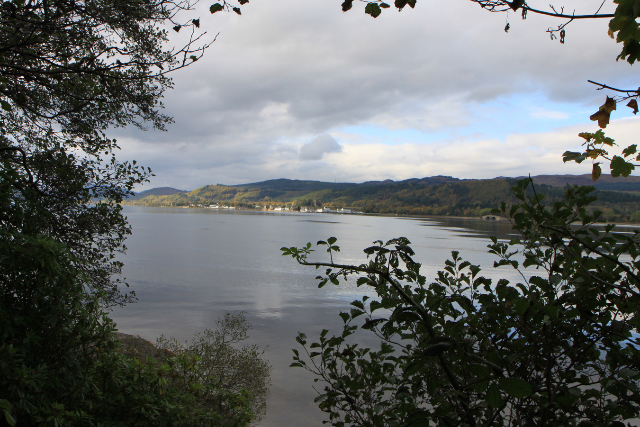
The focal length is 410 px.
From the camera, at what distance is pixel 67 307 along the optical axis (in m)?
2.38

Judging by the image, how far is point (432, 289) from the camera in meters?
2.56

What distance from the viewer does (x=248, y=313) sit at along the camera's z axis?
15.6m

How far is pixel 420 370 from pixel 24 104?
15.7 ft

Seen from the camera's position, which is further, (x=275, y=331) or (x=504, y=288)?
(x=275, y=331)

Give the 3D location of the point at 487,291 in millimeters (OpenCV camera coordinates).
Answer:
(1167, 549, 2928)

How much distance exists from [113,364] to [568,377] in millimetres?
2611

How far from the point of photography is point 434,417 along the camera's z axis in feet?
4.41

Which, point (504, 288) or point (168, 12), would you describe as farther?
point (168, 12)

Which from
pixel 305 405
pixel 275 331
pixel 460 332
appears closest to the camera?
pixel 460 332

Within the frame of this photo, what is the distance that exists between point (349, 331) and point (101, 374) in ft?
5.44

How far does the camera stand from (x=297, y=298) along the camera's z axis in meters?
19.3

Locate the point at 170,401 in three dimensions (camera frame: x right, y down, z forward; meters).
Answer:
(-1.10, 1.38, 2.93)

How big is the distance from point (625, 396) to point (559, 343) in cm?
31

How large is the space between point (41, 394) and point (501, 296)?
254cm

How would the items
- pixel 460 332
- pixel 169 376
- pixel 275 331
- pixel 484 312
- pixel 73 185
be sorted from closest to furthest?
pixel 460 332
pixel 484 312
pixel 169 376
pixel 73 185
pixel 275 331

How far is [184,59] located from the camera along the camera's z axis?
3482mm

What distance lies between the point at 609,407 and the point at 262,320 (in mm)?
13876

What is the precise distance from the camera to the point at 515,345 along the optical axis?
2055 millimetres

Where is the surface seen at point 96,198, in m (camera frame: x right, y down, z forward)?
(-3.32, -0.22, 5.91)

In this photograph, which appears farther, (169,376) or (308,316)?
(308,316)

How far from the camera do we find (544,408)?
6.19 feet

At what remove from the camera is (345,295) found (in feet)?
66.1
